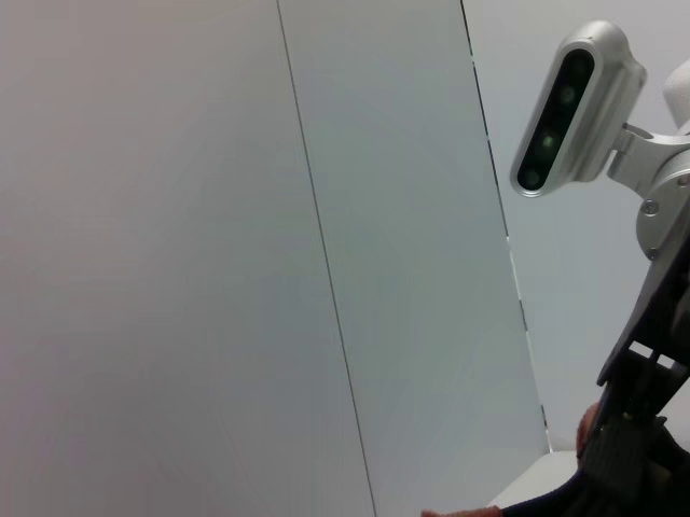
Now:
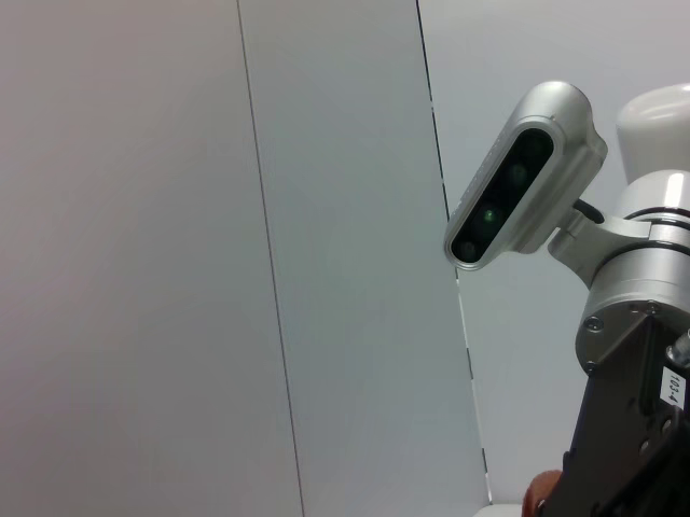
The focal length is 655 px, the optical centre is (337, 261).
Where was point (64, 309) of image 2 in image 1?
[134, 282]
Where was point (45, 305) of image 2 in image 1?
[117, 278]
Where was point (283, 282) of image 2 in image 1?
[334, 248]
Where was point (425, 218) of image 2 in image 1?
[471, 177]
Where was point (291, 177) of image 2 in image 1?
[337, 144]
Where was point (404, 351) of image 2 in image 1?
[457, 310]
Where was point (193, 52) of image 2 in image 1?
[235, 27]
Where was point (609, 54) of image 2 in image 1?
out of view
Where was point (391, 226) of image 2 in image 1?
[438, 188]
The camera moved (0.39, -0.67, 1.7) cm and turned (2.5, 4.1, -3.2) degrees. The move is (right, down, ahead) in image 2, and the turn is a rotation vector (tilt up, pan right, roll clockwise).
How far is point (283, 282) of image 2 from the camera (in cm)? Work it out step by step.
Match in image 1: (334, 248)
Lens distortion: small
Corrected for the turn = (334, 248) rotated by (-2.5, -4.1, 3.2) degrees = (287, 275)
Parallax in y = 275 - 282 = -7 px, too small to triangulate
Depth by eye ~ 67.8 cm
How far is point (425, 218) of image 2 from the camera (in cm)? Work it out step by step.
Match in image 1: (471, 177)
Lens distortion: small
Corrected for the turn = (471, 177) rotated by (-2.5, -4.1, 3.2) degrees = (426, 213)
Parallax in y = 213 - 218 = -5 px, too small to triangulate
Depth by eye ~ 93.6 cm
